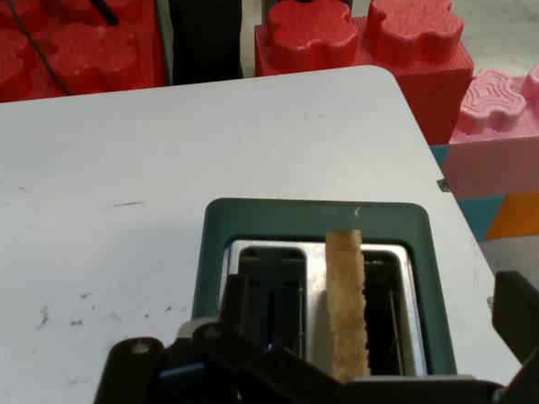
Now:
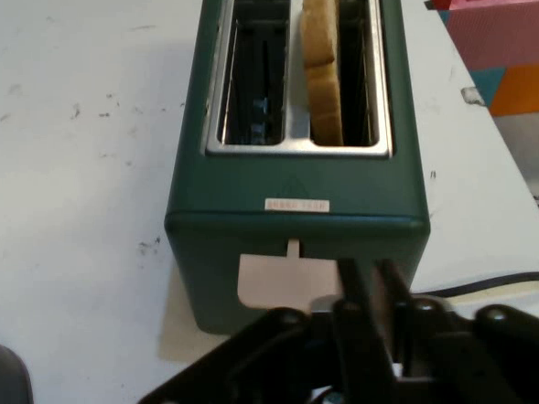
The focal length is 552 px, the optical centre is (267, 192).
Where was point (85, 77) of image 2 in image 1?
[58, 268]
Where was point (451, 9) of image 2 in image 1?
[451, 143]
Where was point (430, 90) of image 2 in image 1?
[452, 298]
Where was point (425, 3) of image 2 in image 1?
[439, 182]
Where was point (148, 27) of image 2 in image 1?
[134, 203]
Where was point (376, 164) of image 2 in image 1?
out of view
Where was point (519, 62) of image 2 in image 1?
[519, 190]
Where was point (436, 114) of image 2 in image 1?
[462, 332]
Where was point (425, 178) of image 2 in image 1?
out of view
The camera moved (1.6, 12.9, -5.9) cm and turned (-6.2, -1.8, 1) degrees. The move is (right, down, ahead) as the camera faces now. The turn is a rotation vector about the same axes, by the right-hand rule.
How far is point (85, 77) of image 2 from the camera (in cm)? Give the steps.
Same point in image 1: (58, 268)
Lens distortion: small
With the camera's turn undone = (58, 268) rotated by (6.2, 1.8, -1) degrees = (80, 211)
Parallax in y = 211 - 77 = 134 px
Pixels from centre = 211 - 192 = 19 px
Depth = (focal length * move down - pixels from centre * move ahead) / parallax = (552 * 12.9 - 19 * (-5.9)) / 134 = (7120.8 - (-112.1)) / 134 = 7232.9 / 134 = 54.0 cm
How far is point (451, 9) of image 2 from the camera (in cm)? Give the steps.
Same point in image 1: (451, 143)
Lens distortion: small
With the camera's turn undone = (451, 143) rotated by (6.2, 1.8, -1) degrees = (472, 78)
Parallax in y = 78 - 9 = 69 px
Pixels from centre = 78 - 192 = -114 px
Depth = (focal length * move down - pixels from centre * move ahead) / parallax = (552 * 12.9 - (-114) * (-5.9)) / 69 = (7120.8 - 672.6) / 69 = 6448.2 / 69 = 93.5 cm
